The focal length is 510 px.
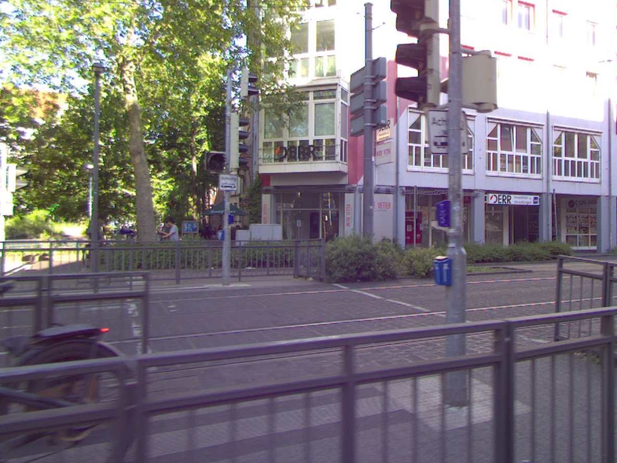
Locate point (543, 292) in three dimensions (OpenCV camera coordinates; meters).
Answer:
(4.49, 1.13, 9.36)

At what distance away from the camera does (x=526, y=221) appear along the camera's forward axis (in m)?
31.4

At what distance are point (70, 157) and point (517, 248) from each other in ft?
71.6

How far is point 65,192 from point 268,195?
13.8m

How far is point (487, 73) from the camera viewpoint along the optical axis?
3.81m

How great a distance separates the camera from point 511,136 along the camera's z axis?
23.8m

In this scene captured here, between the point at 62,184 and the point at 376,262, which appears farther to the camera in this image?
the point at 62,184

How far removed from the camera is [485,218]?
2777 cm

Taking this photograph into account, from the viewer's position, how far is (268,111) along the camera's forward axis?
18848mm

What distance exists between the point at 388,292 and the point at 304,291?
160 cm

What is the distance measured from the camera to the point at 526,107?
23973mm

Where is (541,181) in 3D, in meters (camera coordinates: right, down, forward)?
(11.77, -2.41, 24.49)

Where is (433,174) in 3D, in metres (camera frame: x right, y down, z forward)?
(5.58, -2.44, 22.15)

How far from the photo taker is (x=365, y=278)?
11813mm

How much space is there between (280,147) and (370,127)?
9485 mm

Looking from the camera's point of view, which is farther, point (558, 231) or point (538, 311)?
point (558, 231)

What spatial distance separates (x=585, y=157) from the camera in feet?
84.4

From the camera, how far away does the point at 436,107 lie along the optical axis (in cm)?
389

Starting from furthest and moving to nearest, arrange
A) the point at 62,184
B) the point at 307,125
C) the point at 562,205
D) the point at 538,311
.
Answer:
the point at 62,184
the point at 562,205
the point at 307,125
the point at 538,311

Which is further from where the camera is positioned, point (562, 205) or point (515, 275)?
point (562, 205)

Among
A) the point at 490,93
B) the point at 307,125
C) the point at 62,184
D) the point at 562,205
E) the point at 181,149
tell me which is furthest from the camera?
the point at 181,149

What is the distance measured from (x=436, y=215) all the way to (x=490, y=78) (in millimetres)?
27153

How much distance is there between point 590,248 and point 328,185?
15.9 m
